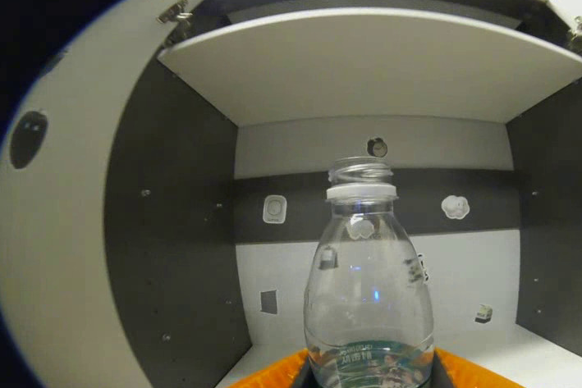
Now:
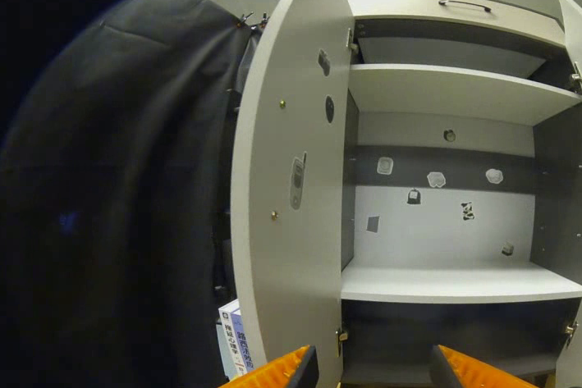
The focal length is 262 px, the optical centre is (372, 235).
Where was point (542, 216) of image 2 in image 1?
[533, 264]
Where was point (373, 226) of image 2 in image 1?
[269, 306]
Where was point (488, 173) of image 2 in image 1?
[444, 204]
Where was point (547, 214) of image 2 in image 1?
[542, 259]
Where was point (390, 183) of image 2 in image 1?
[287, 237]
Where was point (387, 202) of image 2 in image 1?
[285, 267]
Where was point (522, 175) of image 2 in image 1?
[498, 201]
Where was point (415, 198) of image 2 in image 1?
[330, 259]
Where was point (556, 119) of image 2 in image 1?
[545, 106]
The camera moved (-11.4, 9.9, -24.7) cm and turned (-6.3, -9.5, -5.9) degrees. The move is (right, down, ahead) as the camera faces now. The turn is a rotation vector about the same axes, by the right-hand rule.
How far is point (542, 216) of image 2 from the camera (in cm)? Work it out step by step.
Match in image 1: (533, 264)
Lens distortion: too large to triangulate
Depth ≈ 58.8 cm
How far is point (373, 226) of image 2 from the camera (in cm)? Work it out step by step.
Match in image 1: (269, 306)
Lens distortion: too large to triangulate
Depth ≈ 68.1 cm
